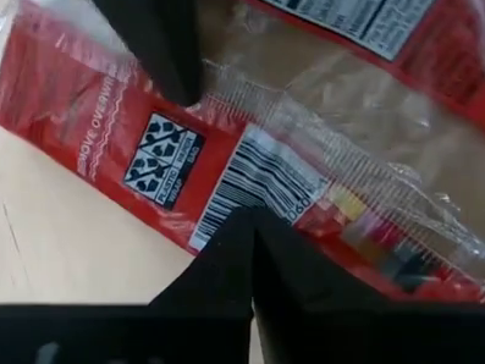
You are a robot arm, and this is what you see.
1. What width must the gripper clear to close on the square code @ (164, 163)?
roughly 0.020 m
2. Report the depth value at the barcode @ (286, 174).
roughly 0.121 m
